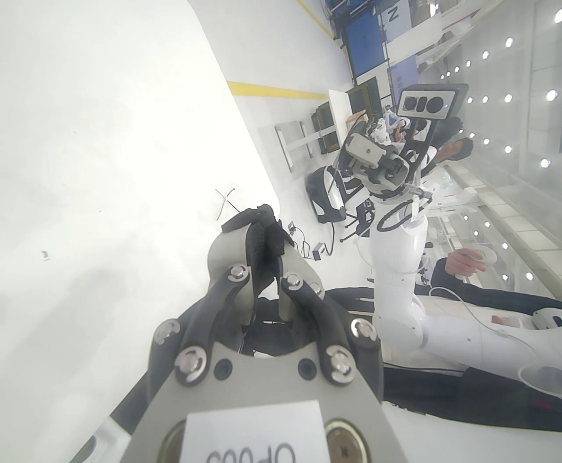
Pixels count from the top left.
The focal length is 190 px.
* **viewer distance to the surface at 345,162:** 26 cm
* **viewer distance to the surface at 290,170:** 215 cm
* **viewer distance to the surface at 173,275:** 35 cm
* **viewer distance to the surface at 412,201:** 32 cm
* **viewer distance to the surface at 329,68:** 385 cm
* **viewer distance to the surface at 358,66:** 472 cm
